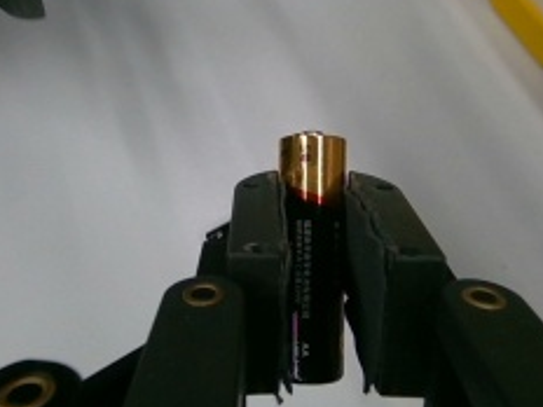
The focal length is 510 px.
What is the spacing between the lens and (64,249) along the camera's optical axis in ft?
0.875

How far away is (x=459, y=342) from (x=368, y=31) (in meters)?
0.265

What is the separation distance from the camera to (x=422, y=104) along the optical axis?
27.6cm

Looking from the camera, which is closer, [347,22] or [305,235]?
[305,235]

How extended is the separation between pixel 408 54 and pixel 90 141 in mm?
189

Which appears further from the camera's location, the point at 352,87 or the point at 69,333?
the point at 352,87

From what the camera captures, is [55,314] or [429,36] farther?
[429,36]

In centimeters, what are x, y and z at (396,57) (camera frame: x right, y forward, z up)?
(7.2, 28.8, 8.4)

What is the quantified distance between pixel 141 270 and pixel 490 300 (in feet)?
0.701

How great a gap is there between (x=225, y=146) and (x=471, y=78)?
140 mm

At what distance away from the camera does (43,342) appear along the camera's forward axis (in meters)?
0.251

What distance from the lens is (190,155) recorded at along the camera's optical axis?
27.9cm

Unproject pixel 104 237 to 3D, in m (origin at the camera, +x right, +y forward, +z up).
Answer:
(-0.088, 0.267, -0.018)

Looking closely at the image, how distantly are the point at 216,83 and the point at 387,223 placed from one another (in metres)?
0.234

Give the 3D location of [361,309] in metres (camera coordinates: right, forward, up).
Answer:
(0.014, 0.082, -0.017)

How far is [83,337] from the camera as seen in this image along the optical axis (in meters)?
0.249

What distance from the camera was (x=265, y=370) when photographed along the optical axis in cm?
7.2

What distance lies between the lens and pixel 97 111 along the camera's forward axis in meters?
0.296

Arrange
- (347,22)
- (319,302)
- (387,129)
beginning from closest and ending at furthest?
(319,302)
(387,129)
(347,22)

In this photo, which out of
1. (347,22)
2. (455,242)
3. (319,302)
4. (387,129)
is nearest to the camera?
(319,302)

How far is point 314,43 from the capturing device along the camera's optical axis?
11.73 inches

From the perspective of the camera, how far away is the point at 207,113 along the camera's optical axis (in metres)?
0.288

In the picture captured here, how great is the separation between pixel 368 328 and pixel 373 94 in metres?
0.222
